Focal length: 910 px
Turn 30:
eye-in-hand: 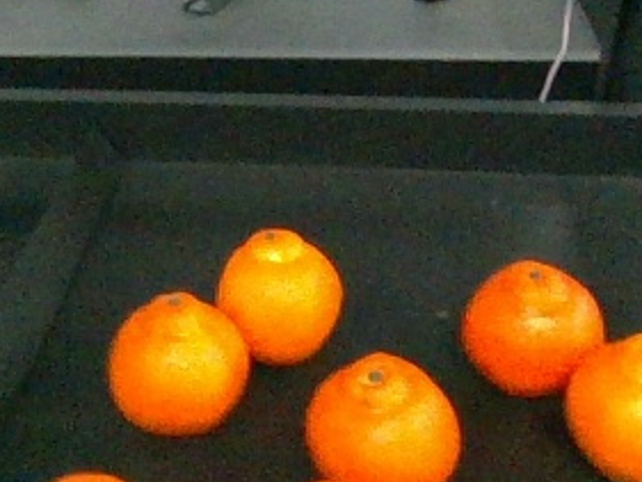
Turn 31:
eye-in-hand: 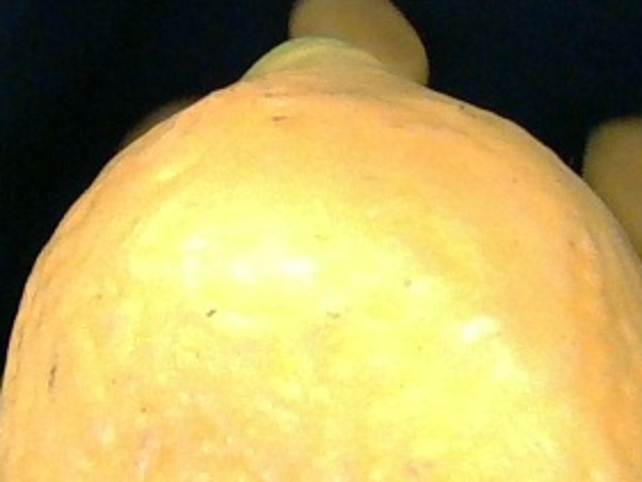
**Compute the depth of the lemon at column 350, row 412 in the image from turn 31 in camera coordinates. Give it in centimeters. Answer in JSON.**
{"estimate_cm": 6.1}

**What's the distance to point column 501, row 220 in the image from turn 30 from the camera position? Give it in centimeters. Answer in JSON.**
{"estimate_cm": 83.9}

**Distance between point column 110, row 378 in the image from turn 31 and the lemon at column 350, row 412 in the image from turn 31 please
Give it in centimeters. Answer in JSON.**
{"estimate_cm": 1.7}

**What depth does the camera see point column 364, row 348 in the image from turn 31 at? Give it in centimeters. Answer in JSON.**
{"estimate_cm": 6.2}

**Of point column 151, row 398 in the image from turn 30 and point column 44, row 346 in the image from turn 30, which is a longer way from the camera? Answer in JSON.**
{"estimate": "point column 44, row 346 in the image from turn 30"}

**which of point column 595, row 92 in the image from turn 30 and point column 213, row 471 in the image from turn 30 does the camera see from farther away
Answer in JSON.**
{"estimate": "point column 595, row 92 in the image from turn 30"}

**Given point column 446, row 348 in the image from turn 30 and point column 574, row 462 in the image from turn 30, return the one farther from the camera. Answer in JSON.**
{"estimate": "point column 446, row 348 in the image from turn 30"}

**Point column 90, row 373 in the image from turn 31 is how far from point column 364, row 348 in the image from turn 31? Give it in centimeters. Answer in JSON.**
{"estimate_cm": 2.0}

